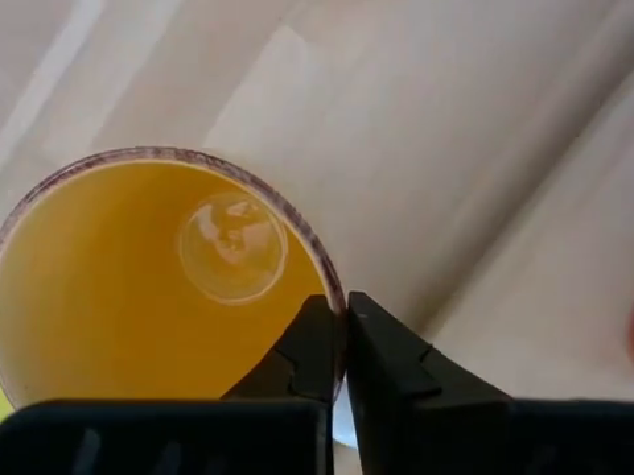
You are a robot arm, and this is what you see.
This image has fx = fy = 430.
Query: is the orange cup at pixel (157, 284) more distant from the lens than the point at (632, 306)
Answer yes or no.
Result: No.
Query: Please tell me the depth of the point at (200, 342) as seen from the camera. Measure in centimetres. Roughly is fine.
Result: 15 centimetres.
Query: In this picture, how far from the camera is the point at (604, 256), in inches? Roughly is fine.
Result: 9 inches.
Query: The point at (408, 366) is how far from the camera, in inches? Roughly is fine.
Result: 3 inches.
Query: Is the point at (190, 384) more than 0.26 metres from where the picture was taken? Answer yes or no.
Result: No.
